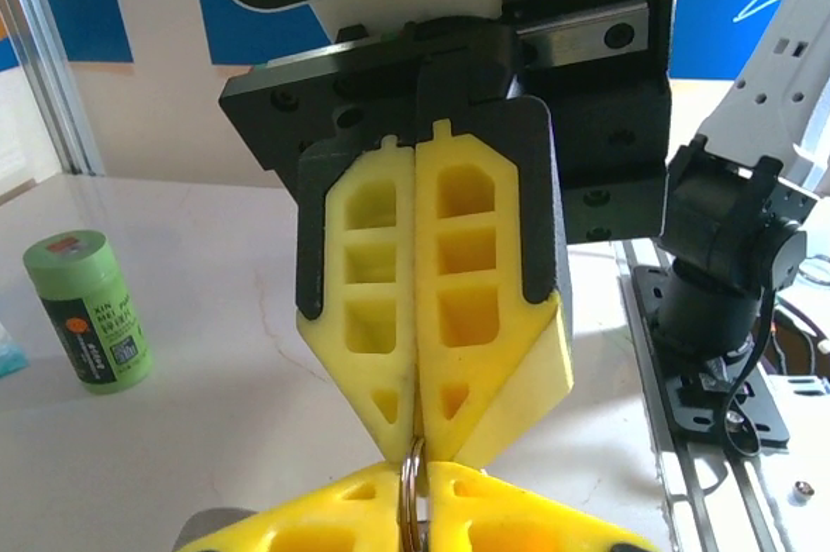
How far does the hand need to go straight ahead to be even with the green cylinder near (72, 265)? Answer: Still 23.8 centimeters.
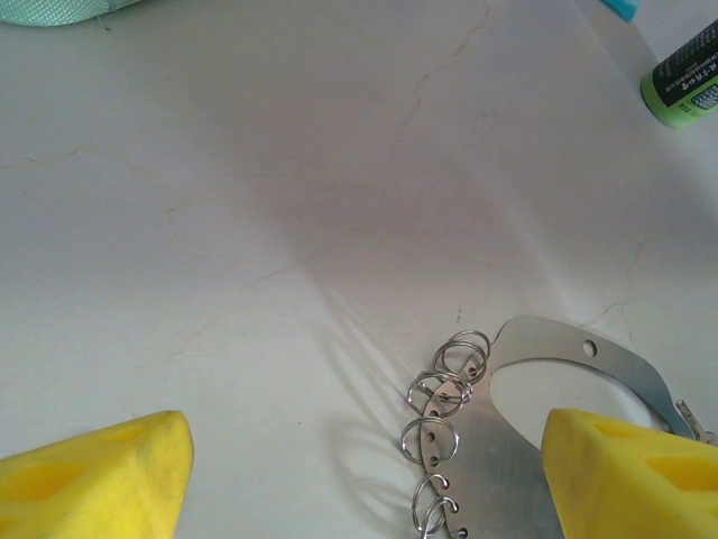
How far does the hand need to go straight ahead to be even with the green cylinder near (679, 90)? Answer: Still 25.6 centimeters.
